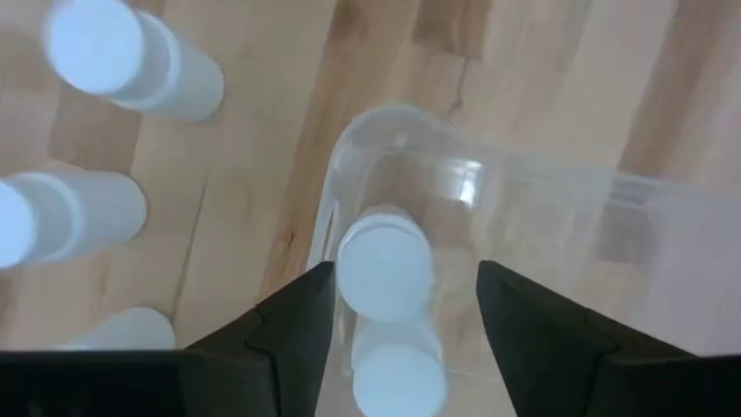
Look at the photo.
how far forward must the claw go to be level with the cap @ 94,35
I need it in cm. The approach-axis offset between the TCP and the cap @ 94,35 is 5.2 cm.
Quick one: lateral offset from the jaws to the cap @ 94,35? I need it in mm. The off-center distance of the cap @ 94,35 from the gripper centerline is 110 mm left.
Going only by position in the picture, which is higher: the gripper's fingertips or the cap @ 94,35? In the picture, the cap @ 94,35 appears higher than the gripper's fingertips.
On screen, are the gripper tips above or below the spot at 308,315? In the camera image, the gripper tips are above the spot at 308,315.
